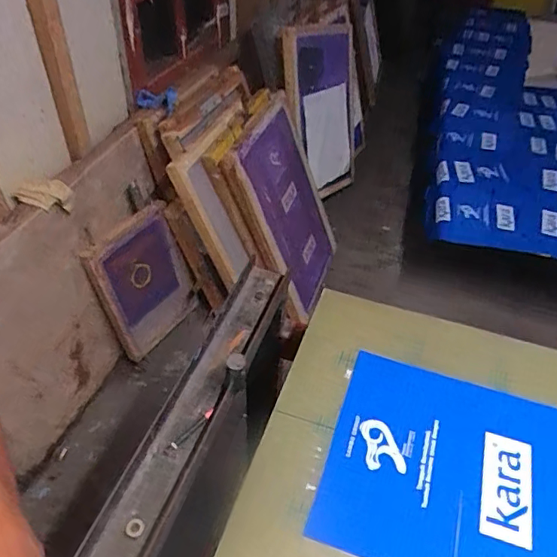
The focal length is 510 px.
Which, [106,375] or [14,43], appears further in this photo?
[106,375]

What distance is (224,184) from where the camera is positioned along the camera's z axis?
53.75 inches

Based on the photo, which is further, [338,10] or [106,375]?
[338,10]

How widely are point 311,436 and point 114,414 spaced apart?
3.446 ft

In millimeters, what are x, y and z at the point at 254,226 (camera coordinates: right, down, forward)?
(-67, -145, 1430)

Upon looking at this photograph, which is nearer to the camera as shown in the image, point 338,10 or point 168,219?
point 168,219

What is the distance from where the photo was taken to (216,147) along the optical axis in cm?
133.8

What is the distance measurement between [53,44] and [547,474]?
1.180 m

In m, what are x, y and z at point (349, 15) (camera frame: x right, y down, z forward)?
(0.235, -0.869, 1.682)

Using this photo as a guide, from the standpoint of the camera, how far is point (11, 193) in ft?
3.734

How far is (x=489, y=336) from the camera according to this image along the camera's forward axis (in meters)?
0.713

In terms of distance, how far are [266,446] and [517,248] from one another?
1438 mm

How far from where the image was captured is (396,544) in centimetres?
51.2

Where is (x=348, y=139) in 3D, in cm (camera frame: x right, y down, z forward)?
(27.5, -54.2, 198.8)

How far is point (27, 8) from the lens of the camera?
3.365ft

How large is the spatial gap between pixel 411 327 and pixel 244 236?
825 mm

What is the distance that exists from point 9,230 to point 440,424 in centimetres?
99.0

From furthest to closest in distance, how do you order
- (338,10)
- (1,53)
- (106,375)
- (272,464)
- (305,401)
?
(338,10), (106,375), (1,53), (305,401), (272,464)

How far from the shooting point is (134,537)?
505mm

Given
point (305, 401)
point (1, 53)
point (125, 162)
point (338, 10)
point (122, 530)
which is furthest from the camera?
point (338, 10)

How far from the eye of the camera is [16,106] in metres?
1.090

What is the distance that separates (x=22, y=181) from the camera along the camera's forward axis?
1141 millimetres

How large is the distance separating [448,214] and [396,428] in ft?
3.974
